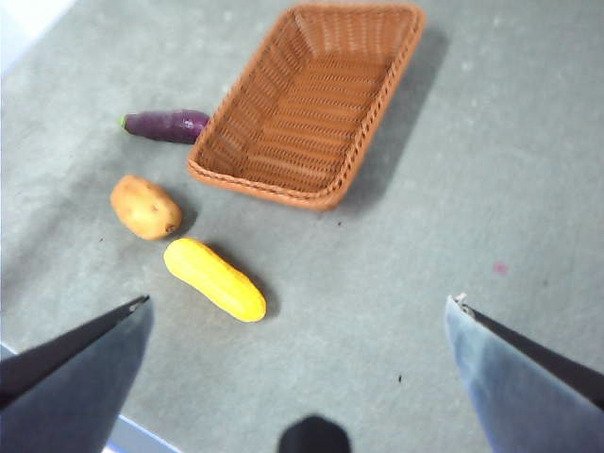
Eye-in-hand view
Give the along-axis distance from the fingertip plane to the brown wicker basket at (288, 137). Give it in centimeters. Round it.

approx. 41 cm

